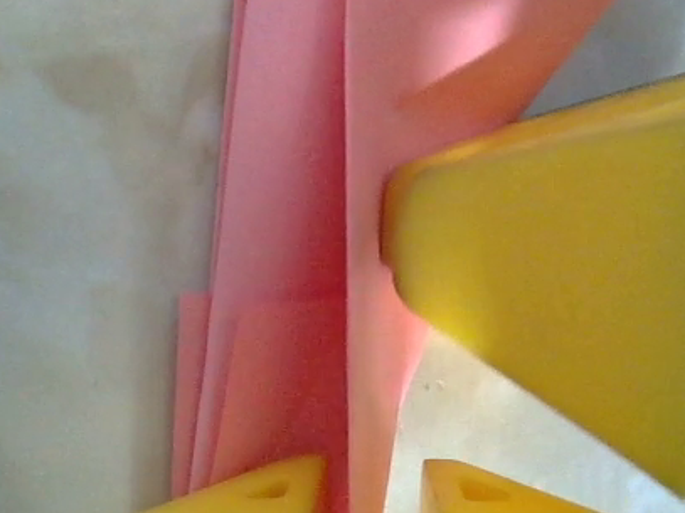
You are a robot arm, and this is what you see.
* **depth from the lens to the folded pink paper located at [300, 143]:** 8.9 cm
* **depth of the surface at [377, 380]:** 10.0 cm
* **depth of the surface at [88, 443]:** 7.9 cm
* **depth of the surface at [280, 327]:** 9.1 cm
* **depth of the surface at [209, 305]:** 8.7 cm
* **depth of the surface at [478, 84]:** 10.7 cm
